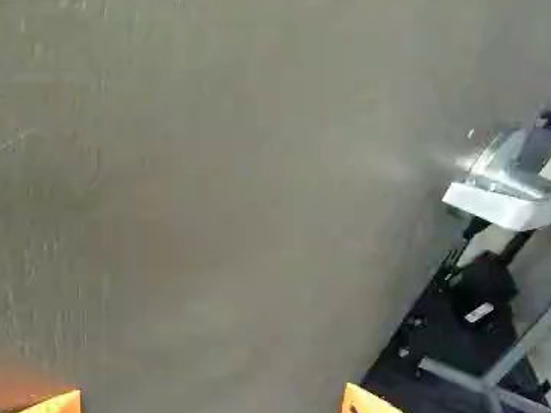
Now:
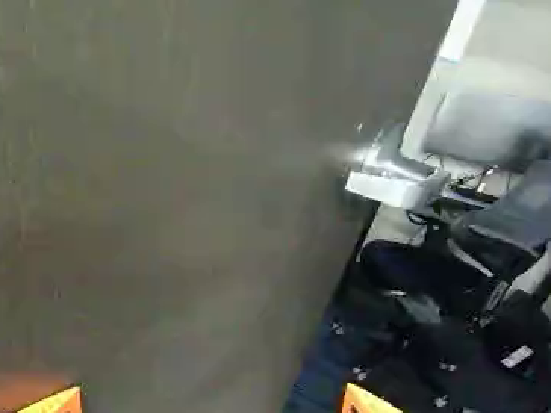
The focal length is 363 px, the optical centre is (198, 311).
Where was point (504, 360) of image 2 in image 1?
[468, 316]
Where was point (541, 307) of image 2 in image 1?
[506, 268]
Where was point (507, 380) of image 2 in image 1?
[468, 333]
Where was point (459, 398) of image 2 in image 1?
[420, 347]
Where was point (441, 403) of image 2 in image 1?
[403, 352]
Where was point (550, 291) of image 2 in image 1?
[514, 252]
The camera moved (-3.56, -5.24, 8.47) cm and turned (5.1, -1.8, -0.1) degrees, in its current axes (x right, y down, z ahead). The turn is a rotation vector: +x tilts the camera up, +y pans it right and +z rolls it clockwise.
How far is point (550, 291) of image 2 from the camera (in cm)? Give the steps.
Match in image 1: (514, 252)
Lens distortion: too large to triangulate
Depth by eye: about 221.8 cm
